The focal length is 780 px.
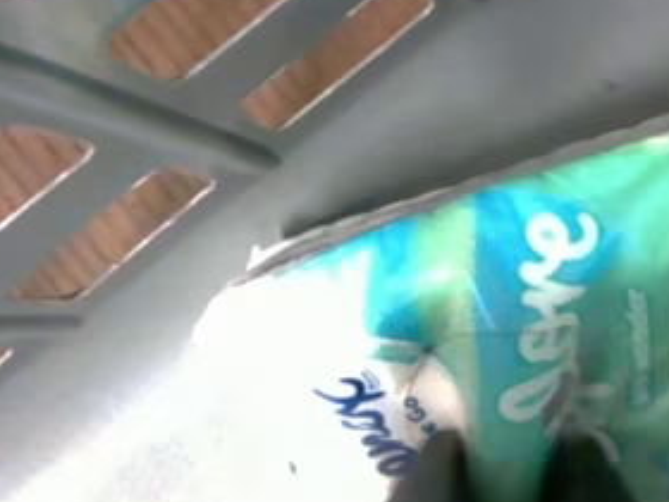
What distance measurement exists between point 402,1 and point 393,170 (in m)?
0.03

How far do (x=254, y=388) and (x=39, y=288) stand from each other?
0.104 ft

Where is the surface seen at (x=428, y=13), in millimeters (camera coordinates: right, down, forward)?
(12, -30, 96)

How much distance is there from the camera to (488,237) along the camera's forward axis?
8.9 centimetres

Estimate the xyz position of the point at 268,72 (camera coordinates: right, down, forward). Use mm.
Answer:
(-7, -20, 88)

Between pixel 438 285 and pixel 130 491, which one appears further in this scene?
pixel 130 491

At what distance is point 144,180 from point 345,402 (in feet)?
0.12

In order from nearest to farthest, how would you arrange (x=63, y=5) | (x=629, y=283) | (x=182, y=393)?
1. (x=63, y=5)
2. (x=629, y=283)
3. (x=182, y=393)

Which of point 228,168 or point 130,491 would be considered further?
point 130,491

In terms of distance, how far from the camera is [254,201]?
11.4 cm

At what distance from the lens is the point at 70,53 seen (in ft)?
0.23

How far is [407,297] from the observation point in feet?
0.31

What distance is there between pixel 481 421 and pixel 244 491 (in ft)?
0.16

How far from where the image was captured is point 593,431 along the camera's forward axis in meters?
0.09

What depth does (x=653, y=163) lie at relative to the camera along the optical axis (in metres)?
0.09

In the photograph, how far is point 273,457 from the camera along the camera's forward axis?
0.397 feet

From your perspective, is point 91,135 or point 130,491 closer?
point 91,135

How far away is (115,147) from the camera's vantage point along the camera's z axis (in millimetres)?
85

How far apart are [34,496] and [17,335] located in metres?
0.03

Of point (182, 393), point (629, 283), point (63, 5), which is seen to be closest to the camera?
point (63, 5)

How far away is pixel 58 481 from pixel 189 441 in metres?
0.02

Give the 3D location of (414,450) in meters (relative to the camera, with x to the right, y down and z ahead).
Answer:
(0.010, 0.025, 0.101)

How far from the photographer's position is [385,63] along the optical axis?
101 mm
